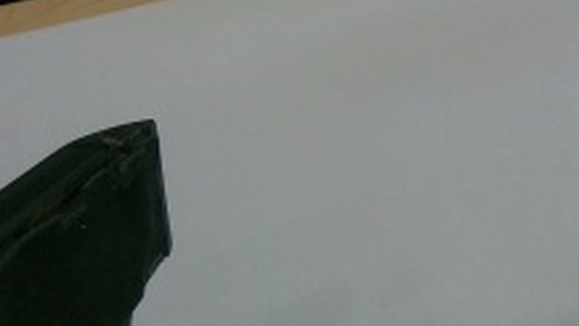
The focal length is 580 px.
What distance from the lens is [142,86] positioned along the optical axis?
0.325m

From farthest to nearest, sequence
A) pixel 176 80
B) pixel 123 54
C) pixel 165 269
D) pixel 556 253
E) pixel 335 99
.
pixel 123 54 > pixel 176 80 > pixel 335 99 > pixel 165 269 > pixel 556 253

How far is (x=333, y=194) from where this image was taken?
246mm

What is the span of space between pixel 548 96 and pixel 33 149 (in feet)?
0.820

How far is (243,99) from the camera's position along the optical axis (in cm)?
30.3

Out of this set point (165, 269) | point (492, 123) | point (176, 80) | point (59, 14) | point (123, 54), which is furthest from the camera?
point (59, 14)

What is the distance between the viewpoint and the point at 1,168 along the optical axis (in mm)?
291

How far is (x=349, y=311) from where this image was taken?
0.672 ft

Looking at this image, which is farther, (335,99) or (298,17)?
(298,17)

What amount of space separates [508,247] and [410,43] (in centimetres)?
14.9

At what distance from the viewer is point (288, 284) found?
0.713ft

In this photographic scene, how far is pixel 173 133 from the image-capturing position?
0.954 ft

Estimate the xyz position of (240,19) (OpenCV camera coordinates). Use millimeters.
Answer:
(-29, -89, 364)

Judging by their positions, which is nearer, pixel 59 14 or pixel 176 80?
pixel 176 80

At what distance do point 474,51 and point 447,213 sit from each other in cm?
12.0

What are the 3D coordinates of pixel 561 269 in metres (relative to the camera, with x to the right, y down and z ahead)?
(0.099, 0.039, 0.200)

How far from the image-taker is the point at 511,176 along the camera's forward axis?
236mm

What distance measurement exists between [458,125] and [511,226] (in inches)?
2.51

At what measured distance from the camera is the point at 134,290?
0.287 ft

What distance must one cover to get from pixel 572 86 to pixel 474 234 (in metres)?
0.112

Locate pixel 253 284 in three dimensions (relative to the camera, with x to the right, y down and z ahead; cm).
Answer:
(-1.2, 4.4, 22.0)

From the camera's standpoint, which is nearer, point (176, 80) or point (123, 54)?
point (176, 80)

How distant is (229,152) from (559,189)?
14.7 cm
